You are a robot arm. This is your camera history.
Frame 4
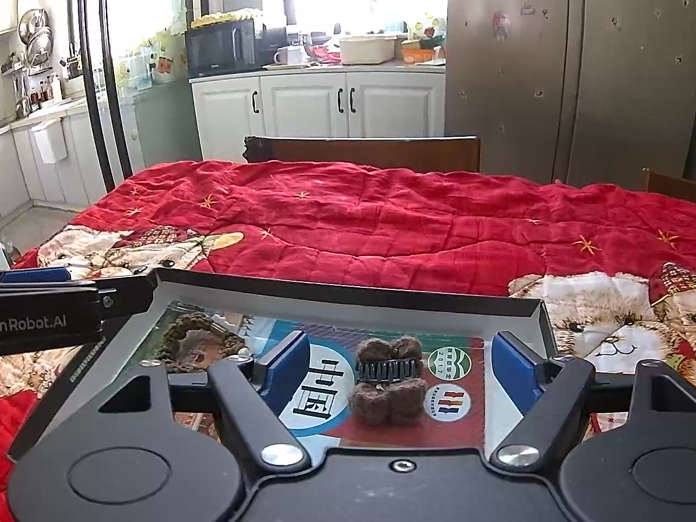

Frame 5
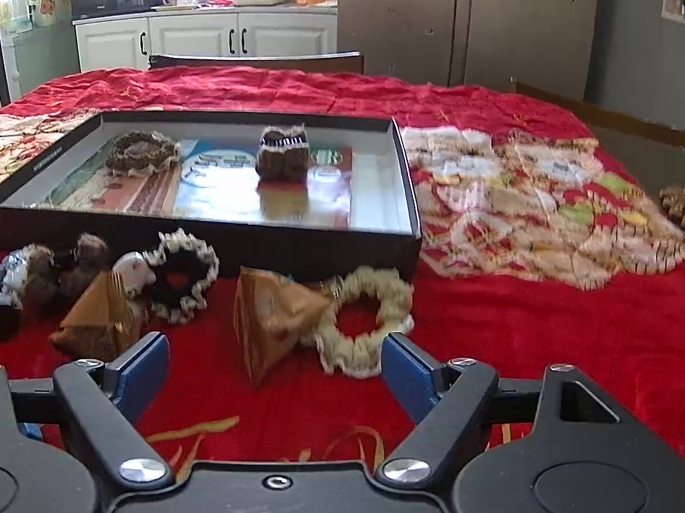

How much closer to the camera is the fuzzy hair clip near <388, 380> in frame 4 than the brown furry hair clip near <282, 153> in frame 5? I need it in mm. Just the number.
149
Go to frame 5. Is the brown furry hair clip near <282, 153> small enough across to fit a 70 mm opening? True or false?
true
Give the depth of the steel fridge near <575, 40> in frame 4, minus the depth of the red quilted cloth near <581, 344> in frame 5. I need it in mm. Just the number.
884
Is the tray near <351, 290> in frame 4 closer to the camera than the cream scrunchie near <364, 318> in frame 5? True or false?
false
